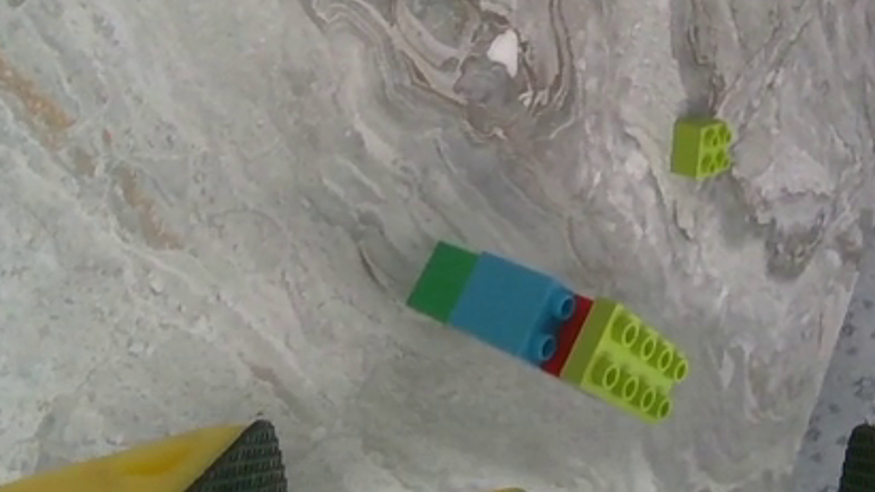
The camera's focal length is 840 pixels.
So that the arms' paths don't cross, which object should the left-hand arm in the image handle, the lime brick at pixel (701, 143) or the blue brick at pixel (512, 305)?
Answer:
the blue brick
Does moving the blue brick at pixel (512, 305) rightward, as the camera sees it, eat into the gap between it and the lime brick at pixel (701, 143)?
Answer:
yes
To centre the yellow-green lego brick at pixel (620, 358) in a zoomed-in view, which direction should the view window pan, left or right?
Answer:
right
With fake shallow focus locked on the nearest part of the scene, which of the blue brick at pixel (512, 305) or the lime brick at pixel (701, 143) would look softer?
Answer:
the lime brick
In a camera coordinate system whose z axis points into the scene, would the blue brick at pixel (512, 305) sit at a higher z than the lime brick at pixel (701, 143)?
Answer:
no
